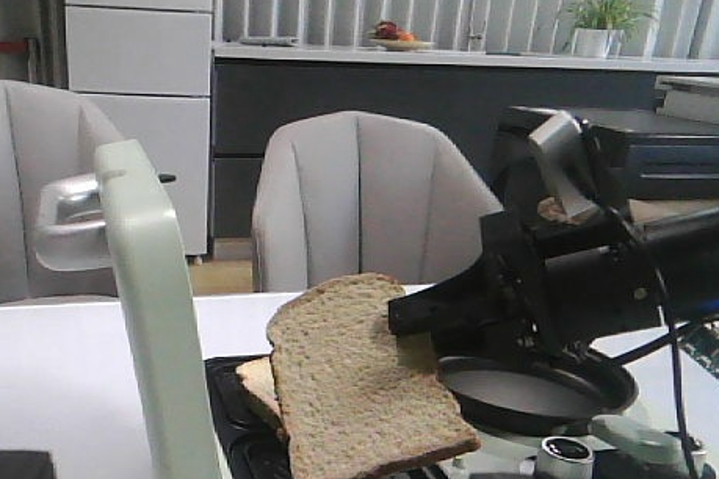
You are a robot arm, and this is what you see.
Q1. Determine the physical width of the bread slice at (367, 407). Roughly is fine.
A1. 4 in

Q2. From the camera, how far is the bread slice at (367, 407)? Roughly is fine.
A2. 17 in

